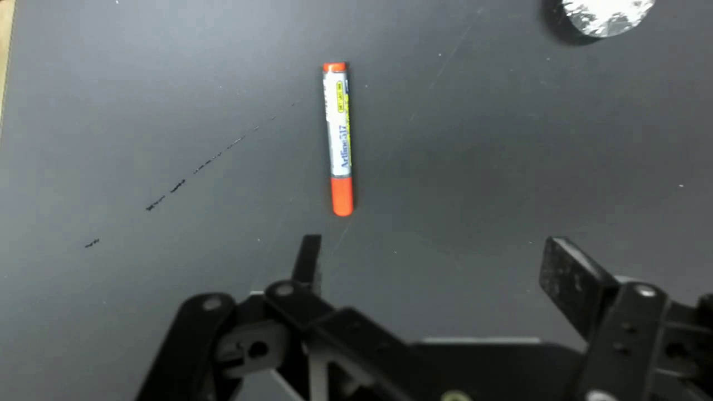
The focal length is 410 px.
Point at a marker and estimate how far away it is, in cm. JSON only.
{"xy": [335, 68], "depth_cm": 31.2}
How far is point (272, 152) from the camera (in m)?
0.354
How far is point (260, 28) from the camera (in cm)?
31.5
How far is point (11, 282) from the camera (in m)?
0.396
